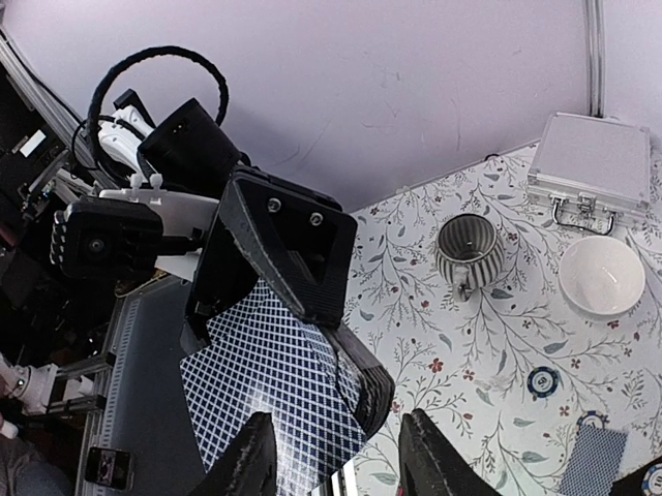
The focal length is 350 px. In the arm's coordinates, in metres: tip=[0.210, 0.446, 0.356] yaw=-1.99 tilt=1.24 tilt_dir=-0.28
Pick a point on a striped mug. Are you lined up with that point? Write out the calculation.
Striped mug: pixel (470, 247)
Spot straight below the gripper: (342, 429)
Gap right in the image: about 0.087 m
Gap up in the image: about 0.305 m
Image right, in the arm's axes = (cos(yaw), sin(yaw)) = (cos(-1.99), sin(-1.99)) = (-0.407, -0.913)
Image up, in the arm's axes = (-sin(yaw), cos(yaw)) = (0.913, -0.407)
Move = gap right * image right + gap up * image up = 0.087 * (-0.407, -0.913) + 0.305 * (0.913, -0.407) = (0.243, -0.204) m
Target = tip + move = (0.210, 0.446) + (0.243, -0.204) = (0.453, 0.242) m
Distance to move = sqrt(0.243^2 + (-0.204)^2) = 0.317 m
Lined up (within 0.02 m)? 0.317 >= 0.02, so no
